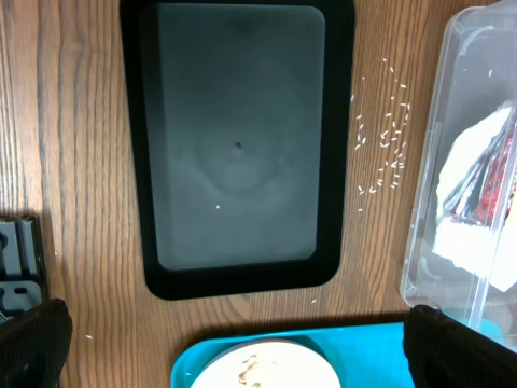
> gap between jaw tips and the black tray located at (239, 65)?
~26.7 cm
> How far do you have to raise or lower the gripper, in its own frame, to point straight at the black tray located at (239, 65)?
3.9 cm up
